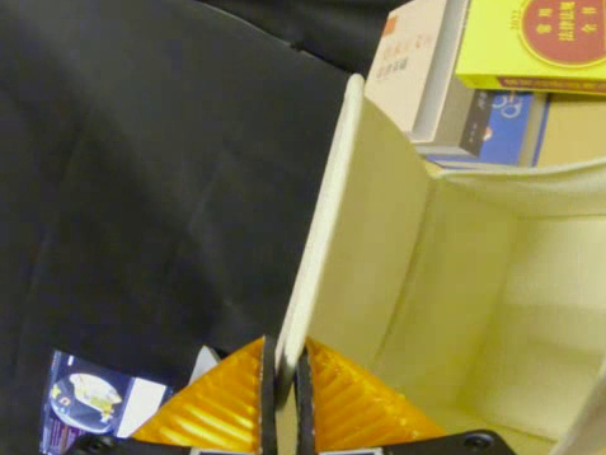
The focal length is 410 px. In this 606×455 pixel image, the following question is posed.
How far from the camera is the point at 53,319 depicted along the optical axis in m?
0.86

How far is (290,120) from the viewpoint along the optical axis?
958 millimetres

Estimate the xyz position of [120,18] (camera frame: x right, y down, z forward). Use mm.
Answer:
(-437, -545, 771)

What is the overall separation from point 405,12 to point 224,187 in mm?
597

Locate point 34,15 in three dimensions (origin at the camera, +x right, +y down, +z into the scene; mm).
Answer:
(-655, -549, 696)

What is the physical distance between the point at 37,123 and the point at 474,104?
0.89 meters

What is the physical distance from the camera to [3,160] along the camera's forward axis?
75.4cm

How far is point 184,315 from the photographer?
1.00m

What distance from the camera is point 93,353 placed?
3.033ft

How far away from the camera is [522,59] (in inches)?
14.82

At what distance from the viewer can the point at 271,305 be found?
1.06 metres

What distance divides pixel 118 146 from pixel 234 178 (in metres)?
0.29

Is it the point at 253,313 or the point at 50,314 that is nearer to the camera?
the point at 50,314

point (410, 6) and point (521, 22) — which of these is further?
point (410, 6)

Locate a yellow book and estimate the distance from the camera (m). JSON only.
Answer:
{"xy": [573, 34], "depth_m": 0.327}

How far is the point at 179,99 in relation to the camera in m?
0.87

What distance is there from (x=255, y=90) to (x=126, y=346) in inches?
32.16

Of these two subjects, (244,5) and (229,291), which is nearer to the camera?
(244,5)
